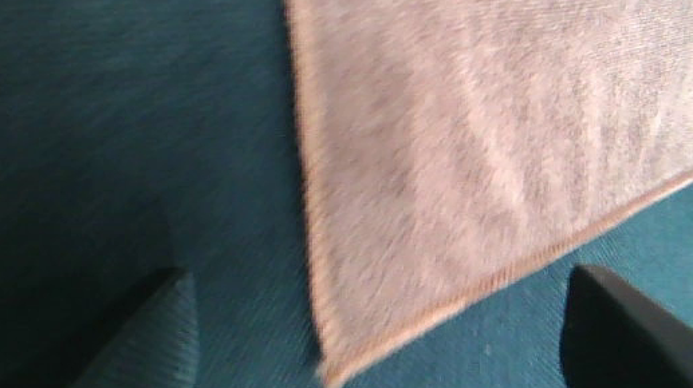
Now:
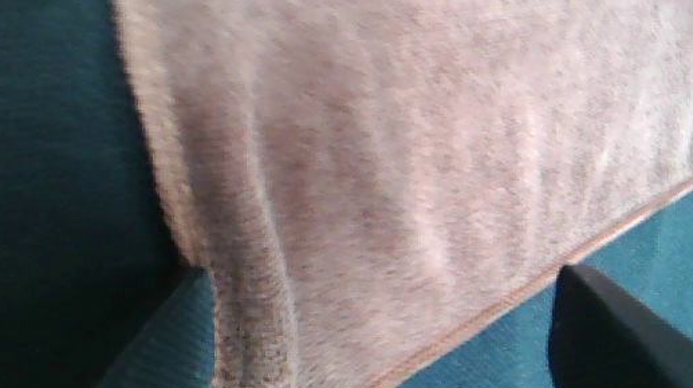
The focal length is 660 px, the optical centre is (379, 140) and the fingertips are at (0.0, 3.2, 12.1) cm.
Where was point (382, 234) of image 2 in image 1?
[471, 168]
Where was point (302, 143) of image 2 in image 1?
[415, 85]
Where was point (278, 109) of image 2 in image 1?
[397, 55]
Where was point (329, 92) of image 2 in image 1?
[435, 45]
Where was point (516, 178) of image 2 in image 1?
[580, 132]
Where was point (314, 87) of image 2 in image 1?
[424, 39]
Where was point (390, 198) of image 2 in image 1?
[478, 139]
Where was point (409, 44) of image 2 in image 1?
[497, 9]
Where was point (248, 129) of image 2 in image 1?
[375, 69]
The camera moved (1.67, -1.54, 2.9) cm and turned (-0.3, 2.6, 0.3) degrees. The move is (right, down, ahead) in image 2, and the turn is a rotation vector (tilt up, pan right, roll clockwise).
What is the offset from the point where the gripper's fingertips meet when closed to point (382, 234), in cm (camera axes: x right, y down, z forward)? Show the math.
Match in image 1: (471, 168)
Lens distortion: small
Corrected for the turn = (471, 168) rotated by (0.3, -2.6, -0.3) degrees = (441, 164)
Parallax in y = 164 - 234 = -70 px
Pixels from centre = 164 - 140 = 24 px
Depth = (focal length · move down - pixels from centre · move ahead) / parallax = (660 · (-1.54) - 24 · 2.9) / (-70) = (-1016.4 - 69.6) / (-70) = -1086 / (-70) = 15.5 cm
Right of the camera = (x - centre x) · depth / focal length = (382 - 379) · 15.5 / 660 = 0.1 cm
Down from the camera = (y - centre y) · depth / focal length = (234 - 140) · 15.5 / 660 = 2.2 cm
From the fingertips = (right, down, depth) - fingertips = (0.1, 2.2, 15.5) - (0.0, 3.2, 12.1) = (0.1, -1.0, 3.4) cm
Between the fingers? no
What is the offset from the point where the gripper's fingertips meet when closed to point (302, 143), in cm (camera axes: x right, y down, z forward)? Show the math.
Match in image 1: (415, 85)
Lens distortion: small
Corrected for the turn = (415, 85) rotated by (0.3, -2.6, -0.3) degrees = (385, 81)
Parallax in x = 385 - 302 = 83 px
Pixels from centre = 385 - 379 = 6 px
Depth = (focal length · move right - pixels from centre · move ahead) / parallax = (660 · 1.67 - 6 · 2.9) / 83 = (1102.2 - 17.4) / 83 = 1084.8 / 83 = 13.1 cm
Right of the camera = (x - centre x) · depth / focal length = (302 - 379) · 13.1 / 660 = -1.5 cm
Down from the camera = (y - centre y) · depth / focal length = (143 - 140) · 13.1 / 660 = 0.1 cm
From the fingertips = (right, down, depth) - fingertips = (-1.5, 0.1, 13.1) - (0.0, 3.2, 12.1) = (-1.5, -3.1, 1.0) cm
Between the fingers? no
